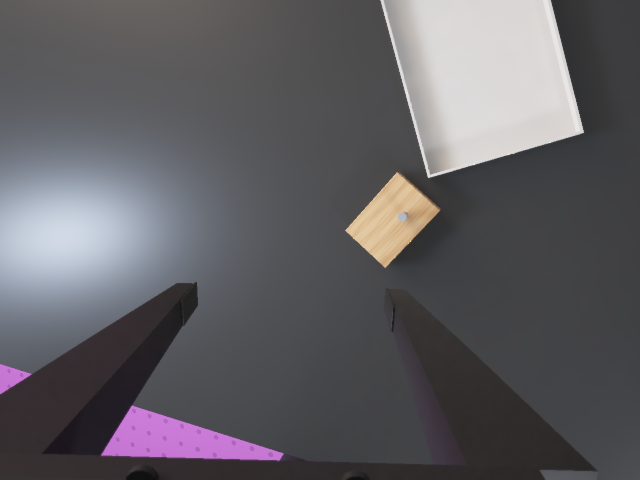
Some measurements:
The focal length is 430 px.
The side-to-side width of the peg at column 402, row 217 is 0.7 cm.
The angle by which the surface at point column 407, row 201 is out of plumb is 90 deg.
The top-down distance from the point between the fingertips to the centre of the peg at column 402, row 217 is 2.7 cm.
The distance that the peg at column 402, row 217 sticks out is 1.4 cm.
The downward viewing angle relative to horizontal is 71 deg.
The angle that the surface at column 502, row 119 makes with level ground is 0 deg.
